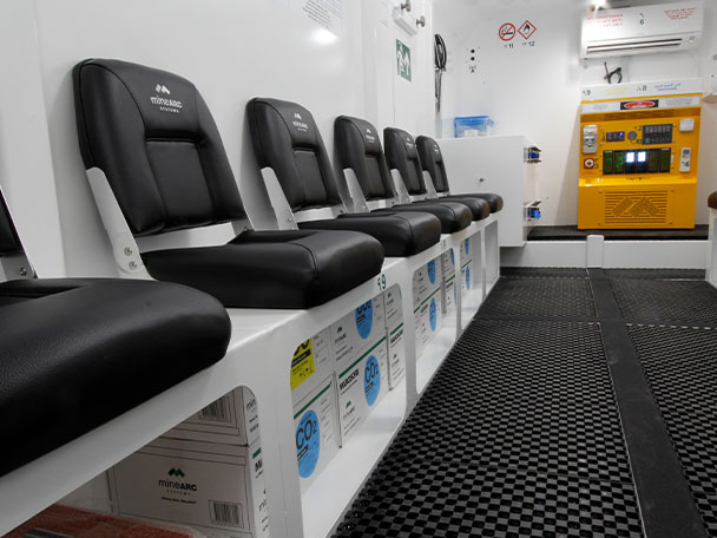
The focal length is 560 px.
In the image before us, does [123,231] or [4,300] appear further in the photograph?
[123,231]

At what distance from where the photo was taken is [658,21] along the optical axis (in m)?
4.73

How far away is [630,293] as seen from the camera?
3.31 metres

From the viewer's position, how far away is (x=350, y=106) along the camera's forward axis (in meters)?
2.79

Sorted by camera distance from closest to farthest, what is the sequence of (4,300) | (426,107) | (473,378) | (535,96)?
(4,300)
(473,378)
(426,107)
(535,96)

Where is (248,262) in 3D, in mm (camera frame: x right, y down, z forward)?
(-206, -12, 1048)

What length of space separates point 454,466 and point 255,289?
2.43 ft

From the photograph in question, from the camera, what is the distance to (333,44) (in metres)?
2.56

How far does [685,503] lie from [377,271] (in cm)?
84

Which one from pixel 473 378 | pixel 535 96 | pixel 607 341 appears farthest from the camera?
pixel 535 96

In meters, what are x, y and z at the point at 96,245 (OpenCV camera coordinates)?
(-0.60, -0.05, 1.29)

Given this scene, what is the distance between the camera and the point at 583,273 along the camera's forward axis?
158 inches

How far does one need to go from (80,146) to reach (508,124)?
4877 millimetres

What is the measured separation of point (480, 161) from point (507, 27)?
6.80ft

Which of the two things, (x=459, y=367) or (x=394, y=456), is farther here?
(x=459, y=367)

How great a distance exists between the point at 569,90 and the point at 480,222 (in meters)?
3.04

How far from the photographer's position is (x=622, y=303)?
10.0 feet

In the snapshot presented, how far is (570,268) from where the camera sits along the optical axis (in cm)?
424

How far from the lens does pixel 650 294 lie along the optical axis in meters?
3.26

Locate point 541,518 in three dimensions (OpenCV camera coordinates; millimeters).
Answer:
(390, 530, 1179)

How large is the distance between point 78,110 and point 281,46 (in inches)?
41.5

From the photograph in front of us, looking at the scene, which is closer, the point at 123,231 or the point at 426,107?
the point at 123,231

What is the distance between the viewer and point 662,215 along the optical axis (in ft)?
14.5
